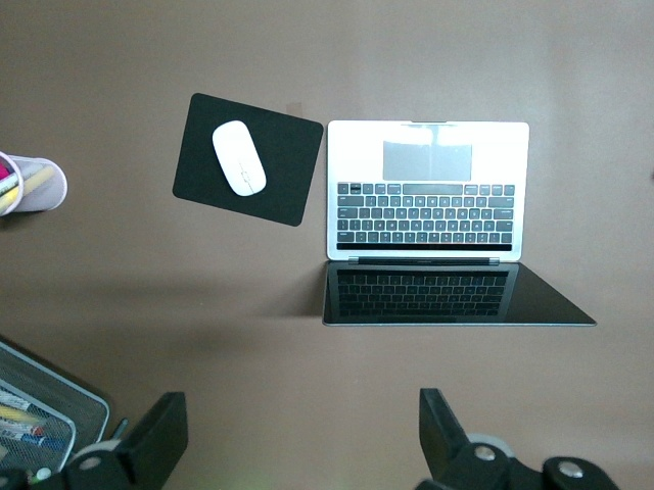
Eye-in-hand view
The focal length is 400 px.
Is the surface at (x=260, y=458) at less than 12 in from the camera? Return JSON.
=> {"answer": false}
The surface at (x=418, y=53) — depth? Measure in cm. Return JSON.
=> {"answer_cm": 58.5}
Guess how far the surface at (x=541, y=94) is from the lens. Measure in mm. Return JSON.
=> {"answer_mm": 590}
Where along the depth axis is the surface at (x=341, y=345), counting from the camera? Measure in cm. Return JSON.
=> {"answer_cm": 64.2}
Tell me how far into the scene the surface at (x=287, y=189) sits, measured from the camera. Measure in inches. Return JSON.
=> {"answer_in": 24.1}
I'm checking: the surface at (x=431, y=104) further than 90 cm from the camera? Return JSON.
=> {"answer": false}
